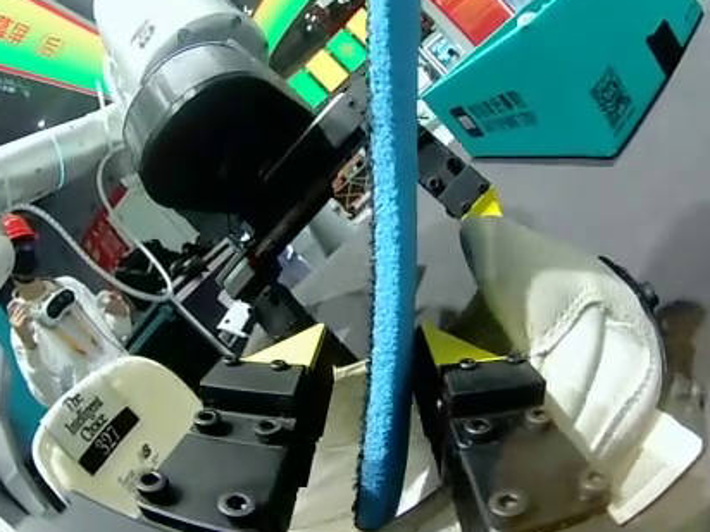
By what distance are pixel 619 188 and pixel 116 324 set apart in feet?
5.213

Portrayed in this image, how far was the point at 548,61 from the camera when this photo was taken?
22.7 cm

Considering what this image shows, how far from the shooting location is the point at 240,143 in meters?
0.136

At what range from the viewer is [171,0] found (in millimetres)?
161

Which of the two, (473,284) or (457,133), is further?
(457,133)

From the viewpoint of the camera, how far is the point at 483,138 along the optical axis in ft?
1.567

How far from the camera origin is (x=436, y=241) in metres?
0.459

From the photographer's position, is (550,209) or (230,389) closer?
(230,389)

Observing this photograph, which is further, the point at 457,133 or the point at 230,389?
the point at 457,133

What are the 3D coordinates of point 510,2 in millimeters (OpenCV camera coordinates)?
(3138, -5128, 5381)

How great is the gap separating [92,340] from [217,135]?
140.9 cm

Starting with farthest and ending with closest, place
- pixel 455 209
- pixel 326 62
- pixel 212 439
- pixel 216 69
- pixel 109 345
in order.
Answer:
pixel 326 62, pixel 109 345, pixel 455 209, pixel 216 69, pixel 212 439

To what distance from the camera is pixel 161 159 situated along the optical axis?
11.3cm

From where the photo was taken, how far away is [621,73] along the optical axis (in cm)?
22.6

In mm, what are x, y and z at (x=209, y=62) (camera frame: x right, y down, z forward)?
(-54, -70, 109)

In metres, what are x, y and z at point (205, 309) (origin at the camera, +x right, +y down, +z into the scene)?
(-0.899, 0.289, 2.089)

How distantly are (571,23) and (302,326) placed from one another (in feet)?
0.999

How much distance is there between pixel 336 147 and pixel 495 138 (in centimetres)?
36.7

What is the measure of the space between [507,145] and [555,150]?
0.338 feet

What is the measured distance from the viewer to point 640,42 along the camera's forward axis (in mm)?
217

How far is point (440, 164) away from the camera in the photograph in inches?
5.83

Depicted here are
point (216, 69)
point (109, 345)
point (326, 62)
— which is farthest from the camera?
point (326, 62)

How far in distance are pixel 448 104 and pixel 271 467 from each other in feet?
1.696
